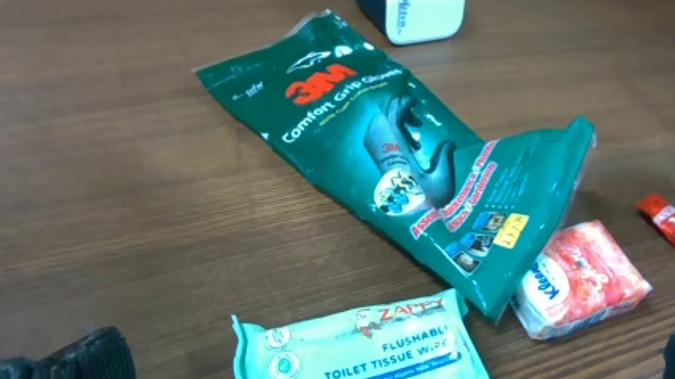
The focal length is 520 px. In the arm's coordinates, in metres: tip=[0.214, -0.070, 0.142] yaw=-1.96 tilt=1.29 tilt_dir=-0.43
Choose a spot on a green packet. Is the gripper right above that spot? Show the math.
Green packet: at (465, 196)
Spot straight below the gripper: below the image
Offset right in the image: about 0.059 m
Offset up in the image: about 0.181 m
Image right, in the arm's axes = (cos(yaw), sin(yaw)) = (cos(-1.96), sin(-1.96)) = (-0.379, -0.925)
Image up, in the arm's axes = (-sin(yaw), cos(yaw)) = (0.925, -0.379)
Move = offset right * image right + offset up * image up = 0.059 * (-0.379, -0.925) + 0.181 * (0.925, -0.379) = (0.145, -0.123) m
New position = tip + move = (0.214, -0.070) + (0.145, -0.123) = (0.359, -0.193) m
Length of the move = sqrt(0.145^2 + (-0.123)^2) = 0.190 m
Lined up (within 0.02 m)? 0.190 >= 0.02, so no
